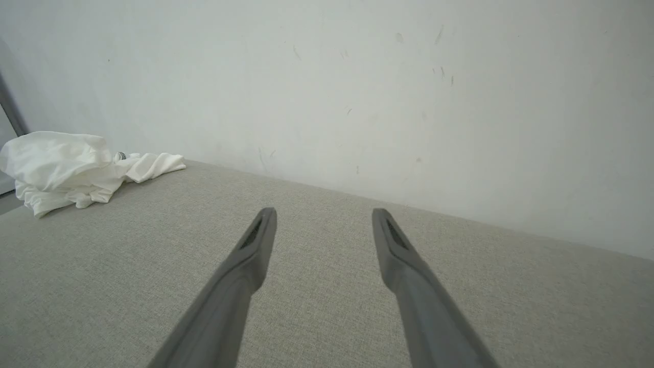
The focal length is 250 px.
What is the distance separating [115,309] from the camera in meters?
0.24

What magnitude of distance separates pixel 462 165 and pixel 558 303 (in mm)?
274

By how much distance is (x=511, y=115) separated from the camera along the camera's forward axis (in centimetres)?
40.6

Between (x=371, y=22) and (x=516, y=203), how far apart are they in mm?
422

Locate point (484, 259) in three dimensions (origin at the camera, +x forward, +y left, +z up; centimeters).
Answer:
(30.9, -20.1, -9.4)

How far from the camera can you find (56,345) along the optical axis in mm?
210

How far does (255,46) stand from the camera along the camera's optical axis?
53.1 cm

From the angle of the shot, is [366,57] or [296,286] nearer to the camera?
[296,286]

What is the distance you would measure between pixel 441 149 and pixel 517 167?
131mm

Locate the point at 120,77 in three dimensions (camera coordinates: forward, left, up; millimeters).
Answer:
(745, 611, 323)

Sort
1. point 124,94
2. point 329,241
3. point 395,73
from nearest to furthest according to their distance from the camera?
1. point 329,241
2. point 395,73
3. point 124,94

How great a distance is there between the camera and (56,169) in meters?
0.36

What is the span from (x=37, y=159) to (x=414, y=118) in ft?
2.03

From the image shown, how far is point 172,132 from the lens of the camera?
0.76 meters

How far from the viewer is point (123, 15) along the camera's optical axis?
2.074 ft

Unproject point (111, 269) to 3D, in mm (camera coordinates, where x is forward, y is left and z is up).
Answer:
(278, 238, -96)

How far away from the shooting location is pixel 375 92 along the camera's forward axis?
1.565ft

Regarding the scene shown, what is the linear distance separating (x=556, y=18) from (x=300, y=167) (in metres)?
0.52

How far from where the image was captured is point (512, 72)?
0.38 meters

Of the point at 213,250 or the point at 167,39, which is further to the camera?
the point at 167,39

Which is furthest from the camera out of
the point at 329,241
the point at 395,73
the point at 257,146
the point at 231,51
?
the point at 257,146

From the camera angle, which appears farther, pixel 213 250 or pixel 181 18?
pixel 181 18

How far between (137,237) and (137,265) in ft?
0.18
